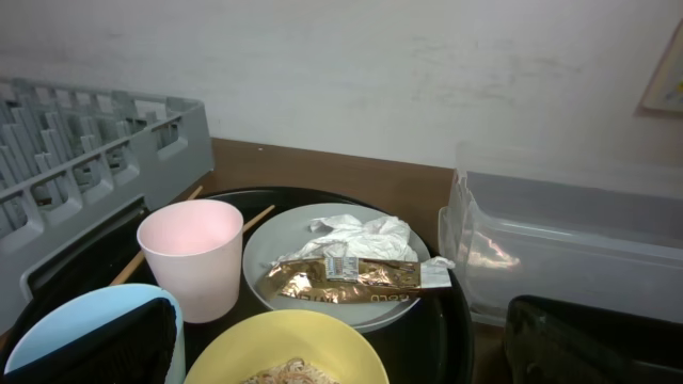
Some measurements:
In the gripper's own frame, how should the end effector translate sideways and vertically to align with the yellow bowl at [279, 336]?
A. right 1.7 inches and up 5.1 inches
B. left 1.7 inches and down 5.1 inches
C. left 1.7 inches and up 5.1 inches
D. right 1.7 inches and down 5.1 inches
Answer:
B
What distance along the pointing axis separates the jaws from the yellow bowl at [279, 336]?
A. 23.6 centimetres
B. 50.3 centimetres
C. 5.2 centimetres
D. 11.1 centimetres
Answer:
D
